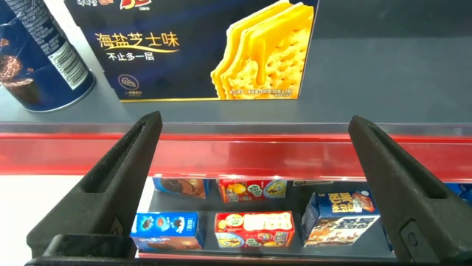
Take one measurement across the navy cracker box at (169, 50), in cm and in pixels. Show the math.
True size: about 16.6 cm
Opposite edges: (93, 50), (307, 50)
Size in pixels = 307 - 93 = 214 px
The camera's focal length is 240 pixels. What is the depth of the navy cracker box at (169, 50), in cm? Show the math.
Depth = focal length * true size / size in pixels = 240 * 16.6 / 214 = 18.6 cm
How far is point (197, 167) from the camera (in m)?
0.220
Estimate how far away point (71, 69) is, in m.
0.208
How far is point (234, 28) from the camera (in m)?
0.160
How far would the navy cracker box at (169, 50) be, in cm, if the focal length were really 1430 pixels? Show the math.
Depth = focal length * true size / size in pixels = 1430 * 16.6 / 214 = 110.9 cm
